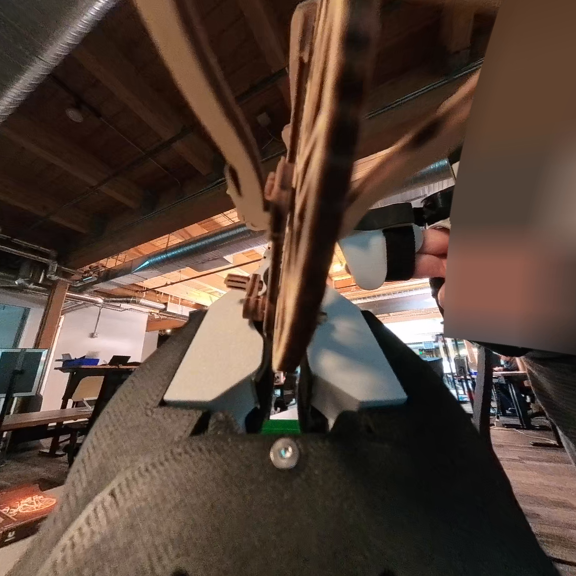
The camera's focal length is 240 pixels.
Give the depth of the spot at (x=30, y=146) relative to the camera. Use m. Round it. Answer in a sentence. Looking through the camera, the spot at (x=30, y=146) is about 2.42 metres away.
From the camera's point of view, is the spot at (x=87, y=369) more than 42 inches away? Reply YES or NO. YES
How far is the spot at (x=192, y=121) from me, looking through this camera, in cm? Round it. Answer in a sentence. The distance from the camera to the spot at (x=192, y=121) is 254 centimetres.
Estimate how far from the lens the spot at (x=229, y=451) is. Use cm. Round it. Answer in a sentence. Looking through the camera, the spot at (x=229, y=451) is about 5 centimetres away.
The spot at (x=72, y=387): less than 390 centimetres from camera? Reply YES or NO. YES
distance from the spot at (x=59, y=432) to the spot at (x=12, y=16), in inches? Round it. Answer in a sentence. The distance from the spot at (x=59, y=432) to the spot at (x=12, y=16) is 105 inches.
